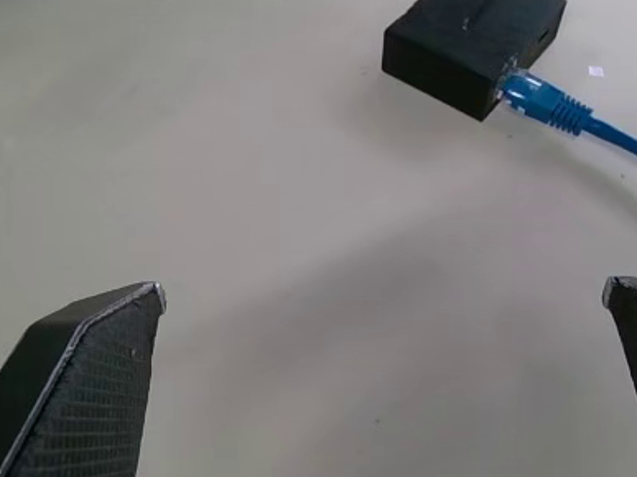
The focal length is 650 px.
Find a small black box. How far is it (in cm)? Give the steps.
Location: (481, 23)
Edge pixels: (414, 5), (530, 64)
Size in pixels = sqrt((530 - 414)^2 + (64 - 5)^2) = 130 px
Actual size: about 4.3 cm
Distance from the camera = focal length * actual size / size in pixels = 650 * 4.3 / 130 = 21.5 cm
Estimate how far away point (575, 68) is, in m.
0.21
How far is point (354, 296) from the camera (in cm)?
17.0
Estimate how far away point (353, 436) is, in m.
0.15
